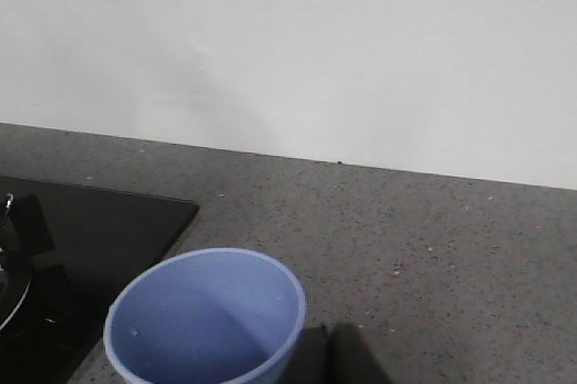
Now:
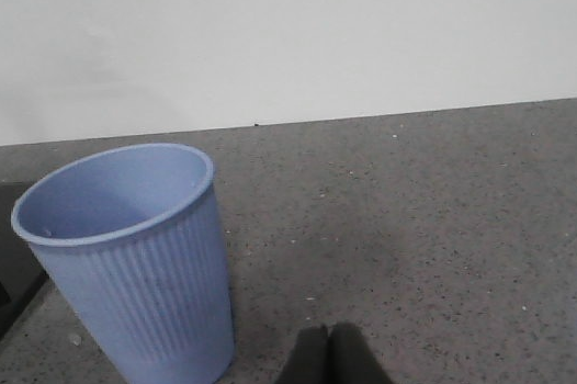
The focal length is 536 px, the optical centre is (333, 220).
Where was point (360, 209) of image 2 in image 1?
[434, 300]
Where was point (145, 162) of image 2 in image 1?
[236, 266]
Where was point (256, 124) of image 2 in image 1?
[339, 162]
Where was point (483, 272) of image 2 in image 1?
out of view
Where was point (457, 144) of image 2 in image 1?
[548, 237]
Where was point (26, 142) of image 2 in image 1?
[115, 134]
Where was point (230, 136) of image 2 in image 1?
[312, 172]
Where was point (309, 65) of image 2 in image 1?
[406, 118]
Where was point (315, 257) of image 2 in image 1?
[380, 353]
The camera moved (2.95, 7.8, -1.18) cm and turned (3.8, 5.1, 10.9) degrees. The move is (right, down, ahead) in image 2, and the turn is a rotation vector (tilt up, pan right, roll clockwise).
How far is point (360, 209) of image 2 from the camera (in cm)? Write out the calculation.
Match in image 1: (434, 300)
Lens distortion: small
Corrected for the turn = (434, 300) rotated by (-3.8, -5.1, -10.9) degrees = (403, 319)
Disparity in y = 319 - 209 = 110 px
Pixels from centre = 319 - 220 = 99 px
Depth = (focal length · move down - pixels from centre · move ahead) / disparity = (536 · 7.8 - 99 · (-1.18)) / 110 = (4180.8 - (-116.82)) / 110 = 4297.62 / 110 = 39.1 cm
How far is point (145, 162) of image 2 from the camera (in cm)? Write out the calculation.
Match in image 1: (236, 266)
Lens distortion: small
Corrected for the turn = (236, 266) rotated by (-3.8, -5.1, -10.9) degrees = (199, 326)
Disparity in y = 326 - 162 = 164 px
Pixels from centre = 326 - 220 = 106 px
Depth = (focal length · move down - pixels from centre · move ahead) / disparity = (536 · 7.8 - 106 · (-1.18)) / 164 = (4180.8 - (-125.08)) / 164 = 4305.88 / 164 = 26.3 cm
